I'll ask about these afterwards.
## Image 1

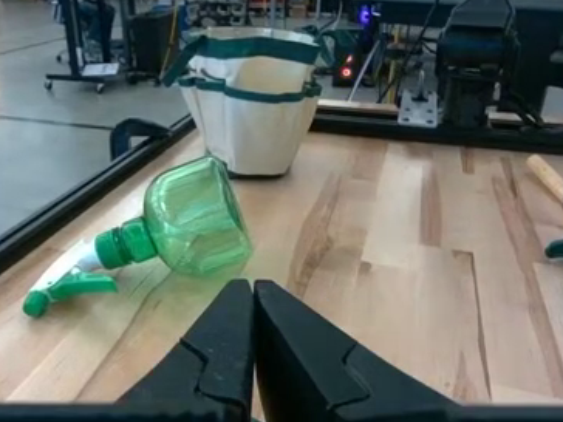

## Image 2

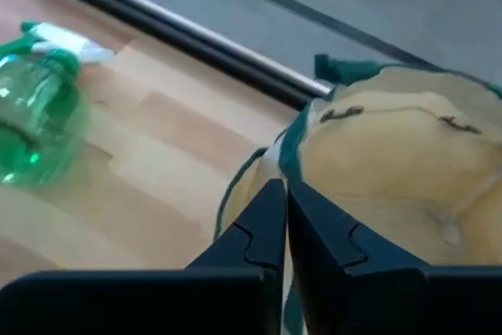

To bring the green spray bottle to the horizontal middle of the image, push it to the right.
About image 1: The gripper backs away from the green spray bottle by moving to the right.
